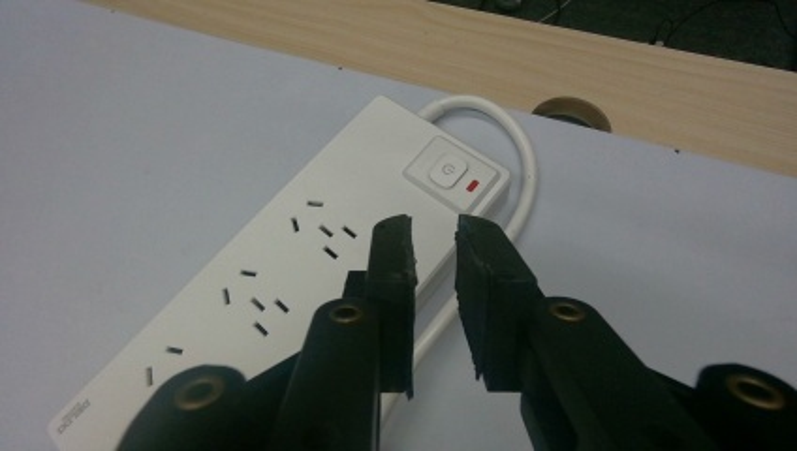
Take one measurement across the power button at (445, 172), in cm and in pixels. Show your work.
Physical size: about 1.6 cm
Edges: (436, 183), (458, 158)
Apparent size = sqrt((458 - 436)^2 + (183 - 158)^2) = 33 px
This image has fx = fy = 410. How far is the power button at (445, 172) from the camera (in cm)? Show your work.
Distance = focal length * physical size / apparent size = 410 * 1.6 / 33 = 19.9 cm
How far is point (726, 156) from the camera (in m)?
0.229
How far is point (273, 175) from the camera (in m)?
0.234
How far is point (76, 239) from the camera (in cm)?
23.3
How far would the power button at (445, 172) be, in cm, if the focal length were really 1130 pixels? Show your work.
Distance = focal length * physical size / apparent size = 1130 * 1.6 / 33 = 54.8 cm
